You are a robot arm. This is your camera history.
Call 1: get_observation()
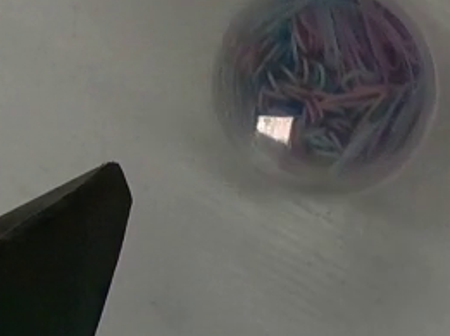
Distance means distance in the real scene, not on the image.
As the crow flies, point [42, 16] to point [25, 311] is 152 mm.
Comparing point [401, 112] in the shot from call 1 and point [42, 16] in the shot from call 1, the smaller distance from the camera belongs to point [401, 112] in the shot from call 1.
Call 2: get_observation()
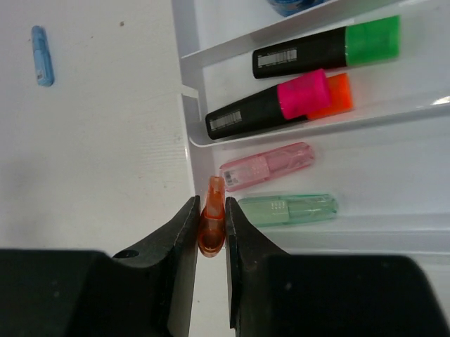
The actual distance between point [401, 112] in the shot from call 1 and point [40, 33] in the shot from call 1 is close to 130 mm.
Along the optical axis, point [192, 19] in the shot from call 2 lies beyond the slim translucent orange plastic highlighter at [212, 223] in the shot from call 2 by 134 mm.
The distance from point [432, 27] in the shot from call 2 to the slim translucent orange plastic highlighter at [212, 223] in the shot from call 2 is 191 mm.
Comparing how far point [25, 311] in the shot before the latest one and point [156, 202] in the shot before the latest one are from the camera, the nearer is point [25, 311] in the shot before the latest one.
